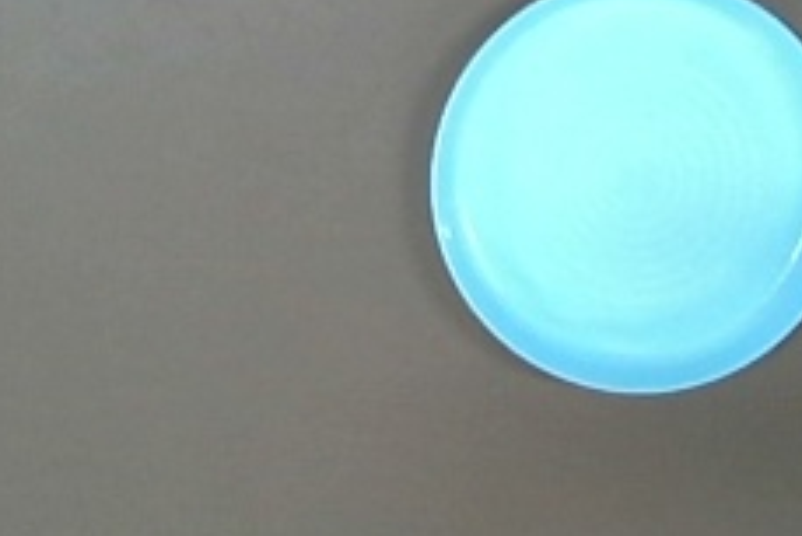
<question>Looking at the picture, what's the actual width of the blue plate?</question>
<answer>About 18.6 cm</answer>
